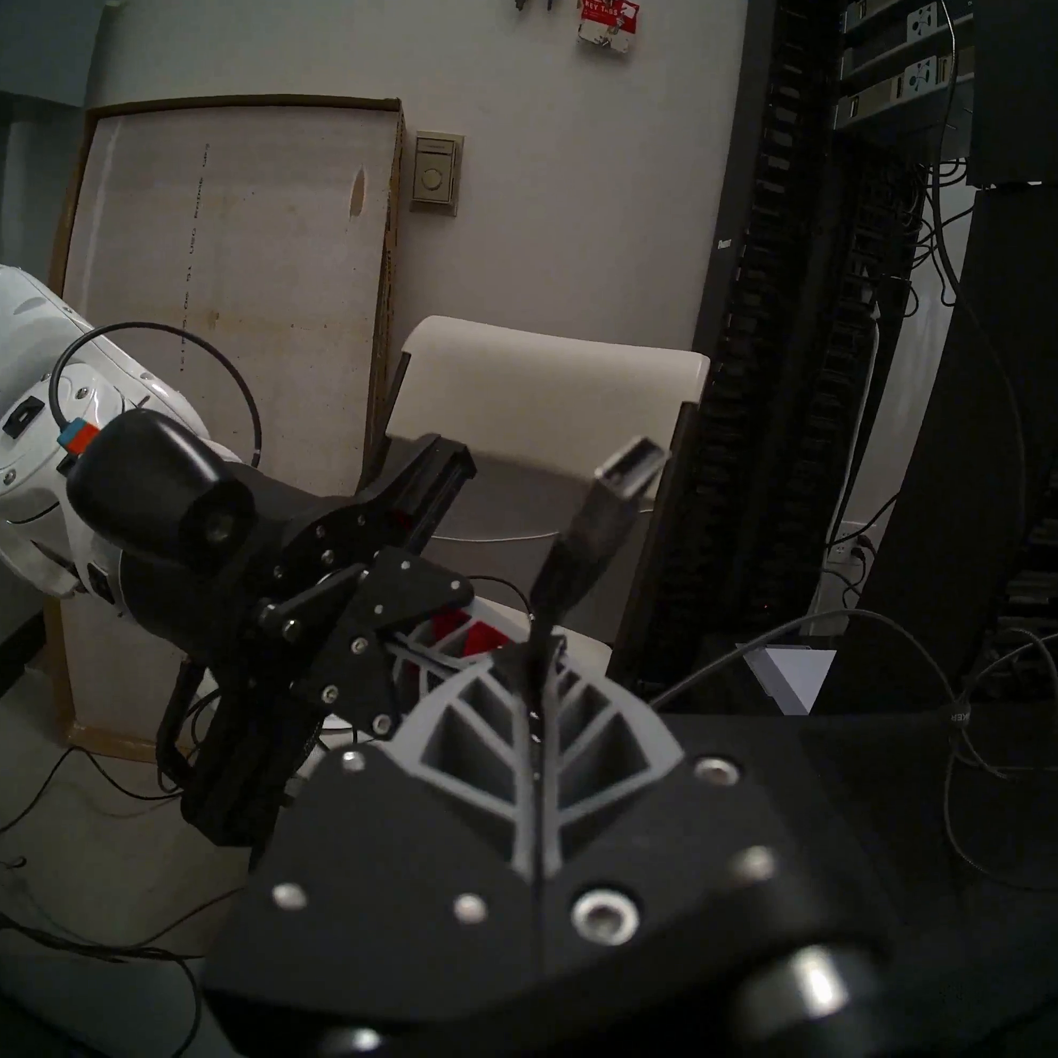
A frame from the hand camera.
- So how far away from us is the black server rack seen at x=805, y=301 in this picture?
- Maybe 85.6 centimeters.
